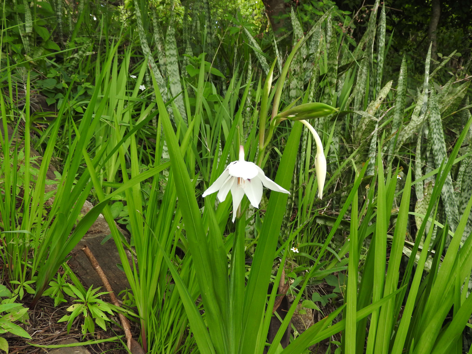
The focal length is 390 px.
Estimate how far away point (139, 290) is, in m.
0.570
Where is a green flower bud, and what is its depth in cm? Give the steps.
Location: (307, 111)
Endpoints: (274, 117), (338, 108)
Size in the image = √((338 - 274)² + (117 - 108)²) = 65 px
Real size ≈ 6.7 cm
Distance from the camera = focal length · real size / size in the image = 390 · 6.7 / 65 = 40.2 cm
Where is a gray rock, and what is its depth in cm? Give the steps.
Location: (103, 259)
Endpoints: (79, 242), (124, 288)
Size in the image = √((124 - 79)² + (288 - 242)²) = 64 px
Real size ≈ 12.1 cm
Distance from the camera = focal length · real size / size in the image = 390 · 12.1 / 64 = 73.7 cm
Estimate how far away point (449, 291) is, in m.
0.476
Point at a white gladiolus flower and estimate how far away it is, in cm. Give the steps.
Location: (242, 183)
Endpoints: (203, 192), (287, 190)
Size in the image = √((287 - 203)² + (192 - 190)²) = 84 px
Real size ≈ 9.3 cm
Distance from the camera = focal length · real size / size in the image = 390 · 9.3 / 84 = 43.2 cm
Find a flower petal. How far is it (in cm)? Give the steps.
Location: (236, 197)
Endpoints: (233, 222), (237, 179)
Size in the image = √((237 - 233)² + (222 - 179)²) = 43 px
Real size ≈ 4.9 cm
Distance from the camera = focal length · real size / size in the image = 390 · 4.9 / 43 = 44.4 cm
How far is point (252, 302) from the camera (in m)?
0.466
